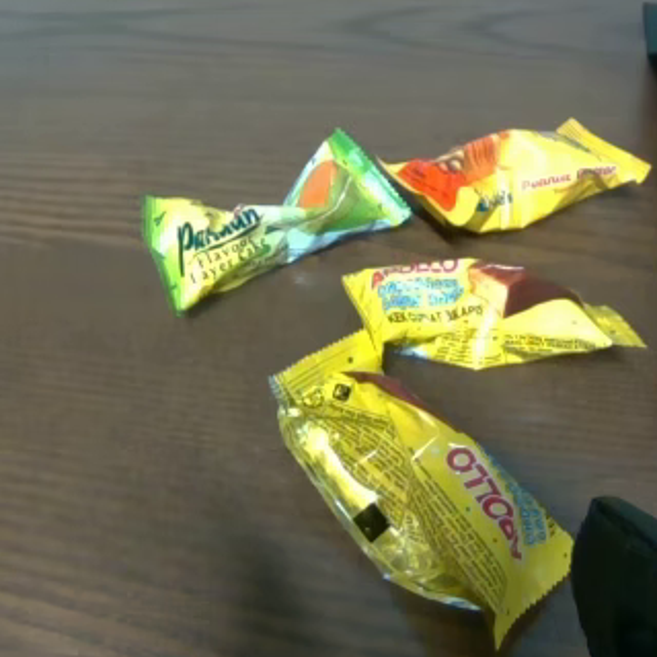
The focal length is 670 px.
Input: To centre the Apollo packet at (512, 177) in the photo, should the camera be panned left or right?
Output: Right
Input: Reading the objects left to right like words in a sentence, does the green packet at (214, 245) come after or before the yellow packet at (456, 532)?
Output: Before
Input: Quick one: tapping the green packet at (214, 245) to move it farther from the Apollo packet at (512, 177). left or right side, as seen in the image?
Output: Right
Input: Suppose the yellow packet at (456, 532) and the Apollo packet at (512, 177) traded spots. Would the yellow packet at (456, 532) then be farther from the camera than the Apollo packet at (512, 177)?
Output: Yes
Input: In a depth map coloured red for near and blue for far, would the yellow packet at (456, 532) be bluer than the Apollo packet at (512, 177)?
Output: No
